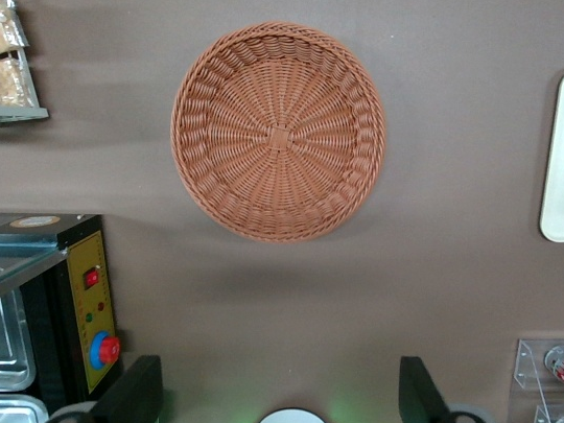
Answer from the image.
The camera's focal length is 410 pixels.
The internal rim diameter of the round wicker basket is 275 millimeters.
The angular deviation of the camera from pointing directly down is 14 deg.
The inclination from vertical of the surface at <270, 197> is 86 deg.
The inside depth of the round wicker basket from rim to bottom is 43 millimeters.
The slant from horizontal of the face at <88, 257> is 87 deg.
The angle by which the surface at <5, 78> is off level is 10 deg.
